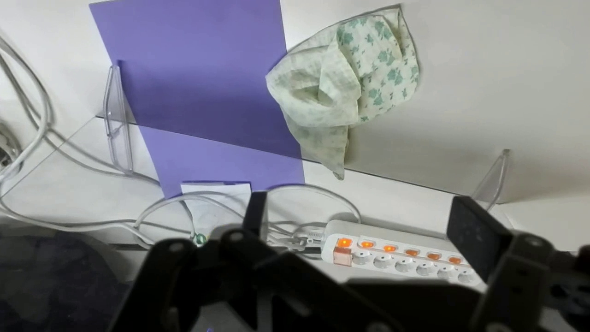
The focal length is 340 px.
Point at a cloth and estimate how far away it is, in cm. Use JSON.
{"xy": [347, 74], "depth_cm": 44.4}
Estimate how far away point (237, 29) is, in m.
0.464
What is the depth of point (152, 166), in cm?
59.5
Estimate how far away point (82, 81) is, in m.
0.517
